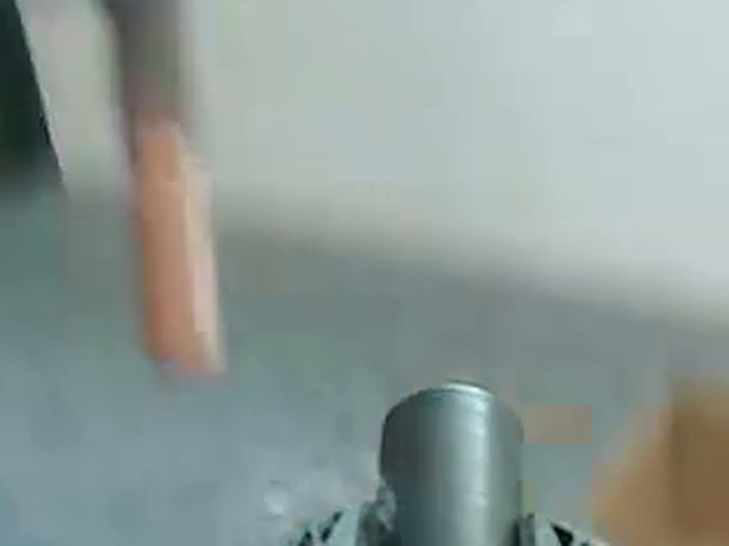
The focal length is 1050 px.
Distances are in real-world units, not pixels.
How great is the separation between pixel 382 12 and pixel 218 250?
0.518ft

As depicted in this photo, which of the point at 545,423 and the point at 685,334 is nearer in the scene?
the point at 545,423

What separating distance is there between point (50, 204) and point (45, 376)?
24.0 cm

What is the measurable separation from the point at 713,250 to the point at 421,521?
0.410 metres

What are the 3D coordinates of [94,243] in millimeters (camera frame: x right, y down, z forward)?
(-153, -16, 634)

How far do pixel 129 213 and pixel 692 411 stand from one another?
434mm

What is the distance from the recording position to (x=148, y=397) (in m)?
0.460

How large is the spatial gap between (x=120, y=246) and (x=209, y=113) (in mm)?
104

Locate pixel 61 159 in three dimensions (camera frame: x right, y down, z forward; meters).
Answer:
(-0.205, -0.077, 0.765)

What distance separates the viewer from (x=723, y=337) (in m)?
0.445

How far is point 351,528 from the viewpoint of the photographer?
11.4 cm

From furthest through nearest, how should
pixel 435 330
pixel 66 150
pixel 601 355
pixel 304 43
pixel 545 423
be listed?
pixel 66 150
pixel 304 43
pixel 435 330
pixel 601 355
pixel 545 423

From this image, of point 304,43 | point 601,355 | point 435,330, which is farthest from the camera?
point 304,43

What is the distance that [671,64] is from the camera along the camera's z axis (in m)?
0.468

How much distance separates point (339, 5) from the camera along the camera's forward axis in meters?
0.575

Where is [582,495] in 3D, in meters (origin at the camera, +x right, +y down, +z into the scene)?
(0.075, 0.078, 0.357)

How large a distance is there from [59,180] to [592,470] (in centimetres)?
48.7

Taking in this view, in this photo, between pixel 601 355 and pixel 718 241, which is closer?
pixel 601 355

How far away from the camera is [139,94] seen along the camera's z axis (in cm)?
13.7

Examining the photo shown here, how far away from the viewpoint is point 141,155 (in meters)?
0.139

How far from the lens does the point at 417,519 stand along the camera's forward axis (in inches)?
4.45

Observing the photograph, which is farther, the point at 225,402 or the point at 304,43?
the point at 304,43

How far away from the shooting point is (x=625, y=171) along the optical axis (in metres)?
0.504
